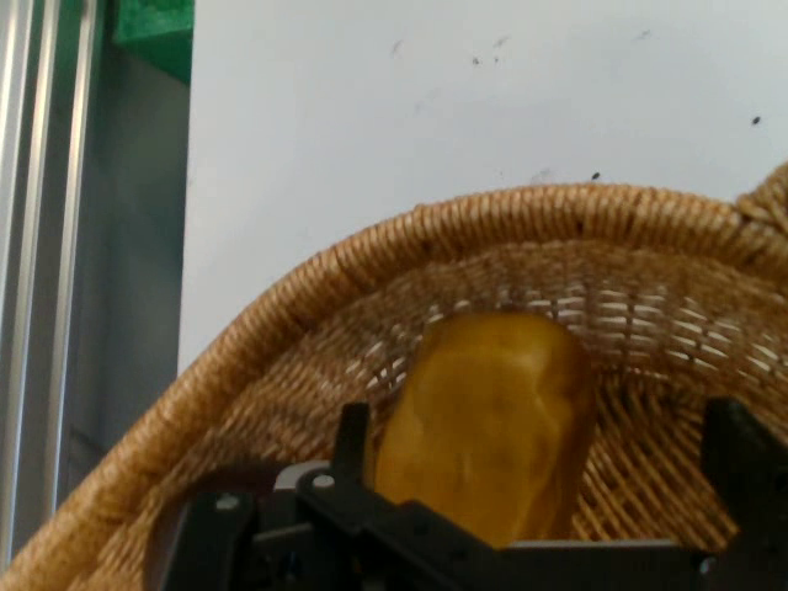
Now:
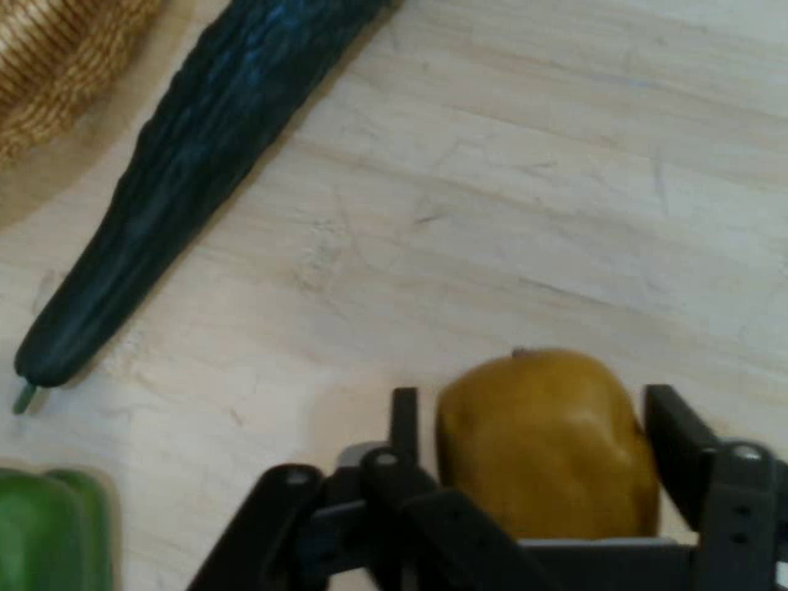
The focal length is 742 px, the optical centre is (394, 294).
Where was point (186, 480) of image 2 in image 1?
out of view
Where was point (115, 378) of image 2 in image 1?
out of view
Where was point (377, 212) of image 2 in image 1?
out of view
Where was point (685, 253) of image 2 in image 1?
out of view
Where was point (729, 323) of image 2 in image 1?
out of view
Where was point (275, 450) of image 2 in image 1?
out of view
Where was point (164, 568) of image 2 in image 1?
out of view
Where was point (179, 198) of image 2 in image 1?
out of view
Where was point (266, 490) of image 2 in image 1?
on the gripper
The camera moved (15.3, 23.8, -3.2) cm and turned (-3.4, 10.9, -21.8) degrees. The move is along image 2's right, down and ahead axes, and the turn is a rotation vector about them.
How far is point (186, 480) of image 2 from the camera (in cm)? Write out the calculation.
Same point in image 1: out of view, so can't triangulate
Depth ≈ 24.2 cm
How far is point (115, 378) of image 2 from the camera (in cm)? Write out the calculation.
Same point in image 1: out of view, so can't triangulate
Depth ≈ 25.0 cm
